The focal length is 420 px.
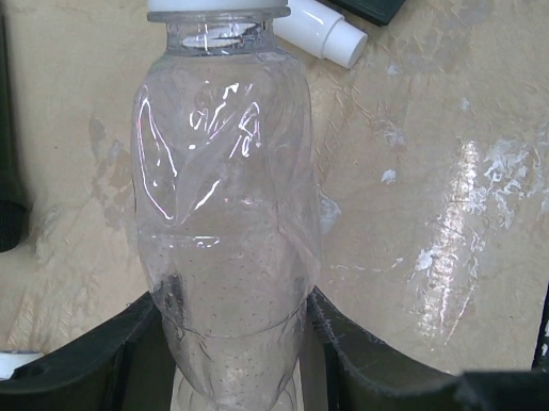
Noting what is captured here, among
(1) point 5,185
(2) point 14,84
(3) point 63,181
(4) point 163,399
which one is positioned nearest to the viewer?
(4) point 163,399

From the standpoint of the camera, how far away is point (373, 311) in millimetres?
265

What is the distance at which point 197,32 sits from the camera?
0.09 m

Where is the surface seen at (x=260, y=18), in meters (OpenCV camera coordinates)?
(-0.003, -0.039, 0.088)

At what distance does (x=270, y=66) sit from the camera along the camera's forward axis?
90 millimetres

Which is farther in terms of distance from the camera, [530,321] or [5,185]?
[5,185]

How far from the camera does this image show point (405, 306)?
0.26 metres

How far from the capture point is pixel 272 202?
0.09 m

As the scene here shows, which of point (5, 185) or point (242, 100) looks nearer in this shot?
point (242, 100)

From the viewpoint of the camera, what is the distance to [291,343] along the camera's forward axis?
0.10m

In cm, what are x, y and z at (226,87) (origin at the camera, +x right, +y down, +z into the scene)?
(-1.0, -2.4, 8.7)

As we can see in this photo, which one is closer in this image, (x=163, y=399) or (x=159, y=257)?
(x=159, y=257)

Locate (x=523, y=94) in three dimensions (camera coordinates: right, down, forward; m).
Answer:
(0.164, -0.073, 0.279)

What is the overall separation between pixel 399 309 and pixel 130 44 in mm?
284

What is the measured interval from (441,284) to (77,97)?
0.30 metres

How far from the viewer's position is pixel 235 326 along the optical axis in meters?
0.09

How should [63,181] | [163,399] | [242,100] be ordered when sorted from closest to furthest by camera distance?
1. [242,100]
2. [163,399]
3. [63,181]

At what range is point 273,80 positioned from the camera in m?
0.09

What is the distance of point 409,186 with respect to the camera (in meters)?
0.28

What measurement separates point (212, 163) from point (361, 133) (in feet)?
0.72

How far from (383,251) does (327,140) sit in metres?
0.09

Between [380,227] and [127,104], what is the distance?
0.21m

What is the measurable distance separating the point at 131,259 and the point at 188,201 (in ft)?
0.75
